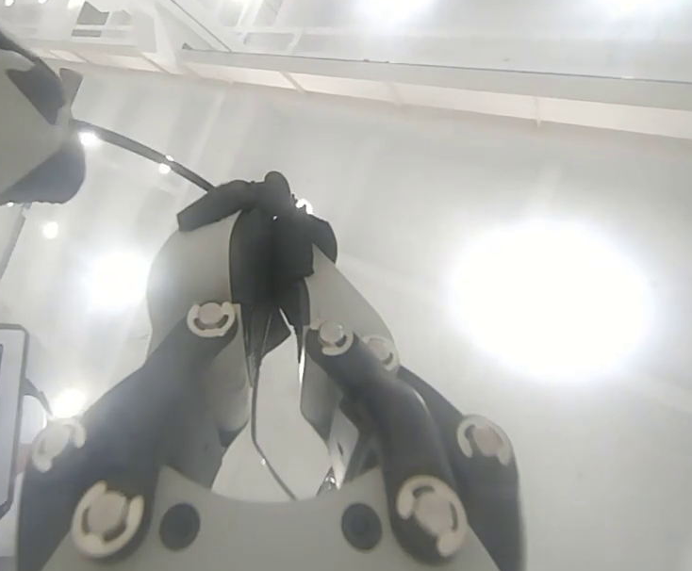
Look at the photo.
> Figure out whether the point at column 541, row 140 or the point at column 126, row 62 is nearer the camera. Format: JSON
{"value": "point at column 541, row 140"}
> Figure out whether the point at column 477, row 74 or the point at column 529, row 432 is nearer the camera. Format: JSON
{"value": "point at column 477, row 74"}
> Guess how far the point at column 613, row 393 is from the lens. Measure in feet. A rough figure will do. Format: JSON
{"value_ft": 14}
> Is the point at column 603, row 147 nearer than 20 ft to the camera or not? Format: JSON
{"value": true}
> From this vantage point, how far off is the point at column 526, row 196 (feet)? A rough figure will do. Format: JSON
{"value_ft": 14}
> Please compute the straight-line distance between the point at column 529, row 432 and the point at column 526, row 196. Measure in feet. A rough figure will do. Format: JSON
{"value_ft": 7}
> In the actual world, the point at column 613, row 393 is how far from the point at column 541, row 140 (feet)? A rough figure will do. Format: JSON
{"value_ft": 8}
